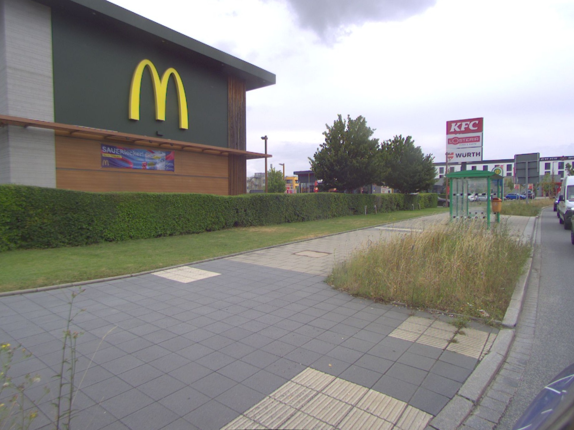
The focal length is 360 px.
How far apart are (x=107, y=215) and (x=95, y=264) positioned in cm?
364

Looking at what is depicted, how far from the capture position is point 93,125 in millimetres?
15368

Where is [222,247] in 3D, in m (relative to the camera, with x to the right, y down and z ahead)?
(-1.75, 0.84, 9.65)

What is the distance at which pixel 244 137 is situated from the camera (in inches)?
912

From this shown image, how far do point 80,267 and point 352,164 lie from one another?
59.2ft

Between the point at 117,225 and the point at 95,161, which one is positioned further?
the point at 95,161

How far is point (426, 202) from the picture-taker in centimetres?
3669

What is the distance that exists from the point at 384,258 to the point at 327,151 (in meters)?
17.8

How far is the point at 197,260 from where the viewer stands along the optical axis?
778 centimetres

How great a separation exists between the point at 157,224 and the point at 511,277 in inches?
378

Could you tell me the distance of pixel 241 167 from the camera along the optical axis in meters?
23.0

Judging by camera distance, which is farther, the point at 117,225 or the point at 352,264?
the point at 117,225

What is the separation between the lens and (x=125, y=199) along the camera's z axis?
1050cm

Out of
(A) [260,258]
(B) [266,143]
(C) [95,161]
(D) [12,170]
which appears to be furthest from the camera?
(B) [266,143]

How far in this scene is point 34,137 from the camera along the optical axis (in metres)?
13.6

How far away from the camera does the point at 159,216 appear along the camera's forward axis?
1146 cm

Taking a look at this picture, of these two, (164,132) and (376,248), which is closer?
(376,248)

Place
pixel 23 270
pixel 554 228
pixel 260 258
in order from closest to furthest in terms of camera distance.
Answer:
pixel 23 270 < pixel 260 258 < pixel 554 228

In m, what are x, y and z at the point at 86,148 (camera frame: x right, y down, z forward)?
(-8.77, -2.81, 15.21)

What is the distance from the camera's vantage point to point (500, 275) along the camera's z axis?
20.9 ft

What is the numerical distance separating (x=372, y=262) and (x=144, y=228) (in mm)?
7395

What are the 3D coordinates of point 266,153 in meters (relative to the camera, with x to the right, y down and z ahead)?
(-1.41, -3.94, 23.47)

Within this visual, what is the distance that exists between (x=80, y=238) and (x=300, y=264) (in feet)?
20.7
